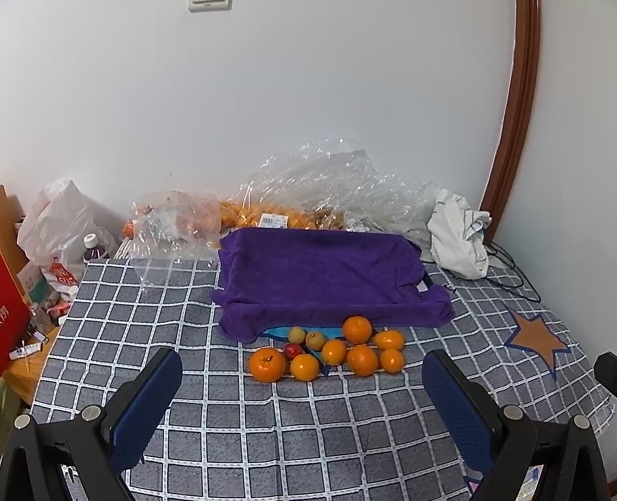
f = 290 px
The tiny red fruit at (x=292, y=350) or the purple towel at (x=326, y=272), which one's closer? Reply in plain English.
Pretty sure it's the tiny red fruit.

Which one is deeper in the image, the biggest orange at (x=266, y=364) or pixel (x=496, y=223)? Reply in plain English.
Pixel (x=496, y=223) is deeper.

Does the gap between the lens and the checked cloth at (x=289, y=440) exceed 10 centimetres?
yes

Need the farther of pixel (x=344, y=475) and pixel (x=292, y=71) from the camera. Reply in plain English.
The more distant is pixel (x=292, y=71).

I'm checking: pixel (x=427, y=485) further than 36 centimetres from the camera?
no

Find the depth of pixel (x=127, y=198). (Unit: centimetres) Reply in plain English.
Somewhere near 60.2 centimetres.

